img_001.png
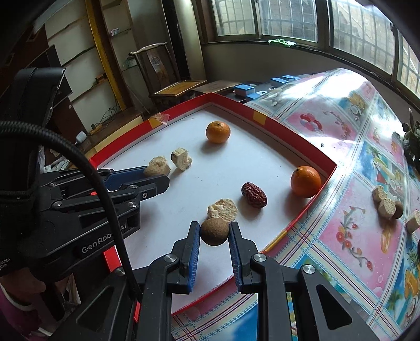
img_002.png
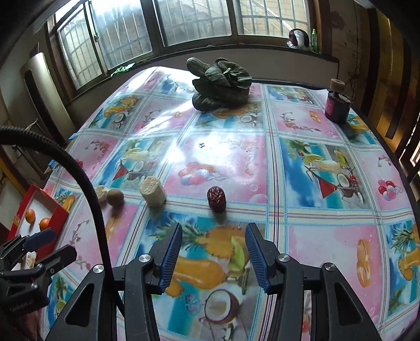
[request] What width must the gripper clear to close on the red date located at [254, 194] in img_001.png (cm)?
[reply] It measures about 1.9 cm.
